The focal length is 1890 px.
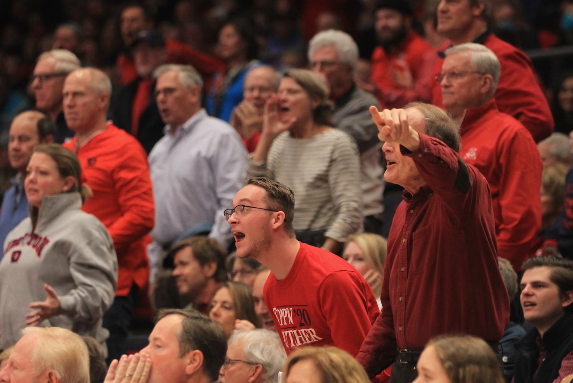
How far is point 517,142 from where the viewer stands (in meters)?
9.37

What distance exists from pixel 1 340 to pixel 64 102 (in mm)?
2113

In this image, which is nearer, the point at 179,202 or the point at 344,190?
the point at 344,190

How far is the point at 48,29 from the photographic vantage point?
2550 cm

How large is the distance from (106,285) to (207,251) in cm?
166

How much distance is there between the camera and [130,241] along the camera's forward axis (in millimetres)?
11145

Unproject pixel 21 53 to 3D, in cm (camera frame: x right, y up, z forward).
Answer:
(-341, 177, 2428)

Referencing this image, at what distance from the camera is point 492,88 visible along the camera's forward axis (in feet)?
31.2

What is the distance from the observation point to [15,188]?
38.3 feet

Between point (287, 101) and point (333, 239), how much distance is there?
1100mm

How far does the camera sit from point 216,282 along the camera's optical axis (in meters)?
11.6

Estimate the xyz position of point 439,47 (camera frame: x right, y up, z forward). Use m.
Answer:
(0.98, 0.92, 12.02)

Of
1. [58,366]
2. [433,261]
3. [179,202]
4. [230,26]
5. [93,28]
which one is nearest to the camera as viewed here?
[433,261]

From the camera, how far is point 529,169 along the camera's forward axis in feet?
30.6

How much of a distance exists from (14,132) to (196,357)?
4.54 meters

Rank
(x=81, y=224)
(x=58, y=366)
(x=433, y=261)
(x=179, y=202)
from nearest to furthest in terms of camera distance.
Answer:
(x=433, y=261), (x=58, y=366), (x=81, y=224), (x=179, y=202)

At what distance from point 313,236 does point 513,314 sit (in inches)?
54.6

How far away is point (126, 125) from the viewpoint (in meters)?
15.7

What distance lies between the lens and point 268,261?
7.77 m

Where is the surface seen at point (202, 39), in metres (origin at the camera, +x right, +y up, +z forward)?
(-0.89, 1.62, 20.16)

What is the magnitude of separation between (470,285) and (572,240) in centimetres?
465

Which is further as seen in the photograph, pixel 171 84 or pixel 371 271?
pixel 171 84

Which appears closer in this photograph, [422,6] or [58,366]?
[58,366]
